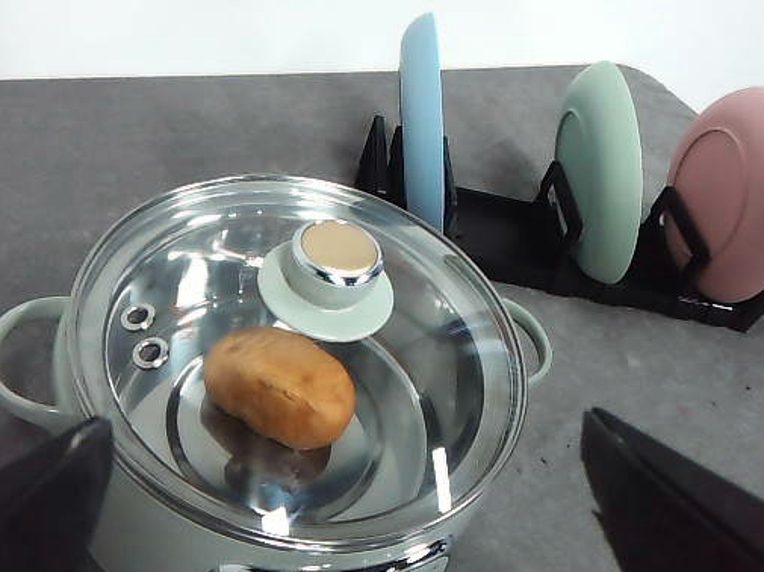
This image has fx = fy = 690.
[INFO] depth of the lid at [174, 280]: 401 mm.
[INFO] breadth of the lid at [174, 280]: 236 mm.
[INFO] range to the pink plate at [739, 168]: 590 mm.
